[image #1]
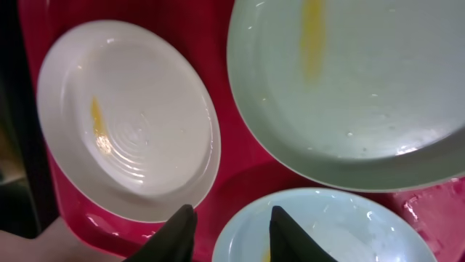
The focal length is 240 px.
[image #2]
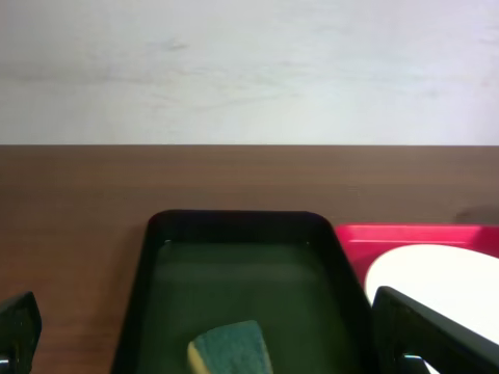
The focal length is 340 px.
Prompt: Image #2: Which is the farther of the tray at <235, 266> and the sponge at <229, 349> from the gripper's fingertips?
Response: The tray.

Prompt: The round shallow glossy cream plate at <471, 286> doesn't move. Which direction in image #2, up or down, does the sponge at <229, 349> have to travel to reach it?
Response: Up.

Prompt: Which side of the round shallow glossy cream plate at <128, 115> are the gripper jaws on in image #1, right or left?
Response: Right.

